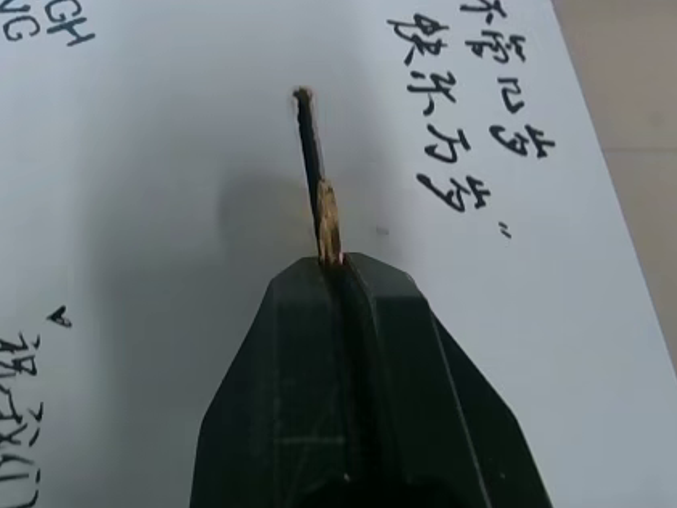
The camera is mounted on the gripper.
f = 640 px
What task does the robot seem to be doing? It seems to be writing Chinese characters on white paper with a thin tool held in its gripper.
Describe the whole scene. A dark gripper reaches in from the bottom, holding a thin dark stick with a brownish section over a sheet of white paper. Black handwritten Chinese characters are on the right and at the lower left, with some Latin letters at the upper left. A beige surface shows past the paper's right edge.
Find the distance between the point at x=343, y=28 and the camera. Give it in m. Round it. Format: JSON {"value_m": 0.14}
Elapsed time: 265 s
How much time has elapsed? 265 seconds have elapsed.
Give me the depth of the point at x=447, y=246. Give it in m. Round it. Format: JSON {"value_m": 0.12}
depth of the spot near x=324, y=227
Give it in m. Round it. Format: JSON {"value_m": 0.11}
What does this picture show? It shows a dark gripper holding a thin stick-like tool over white paper with black handwriting on it.
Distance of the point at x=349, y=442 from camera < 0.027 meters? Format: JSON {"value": false}
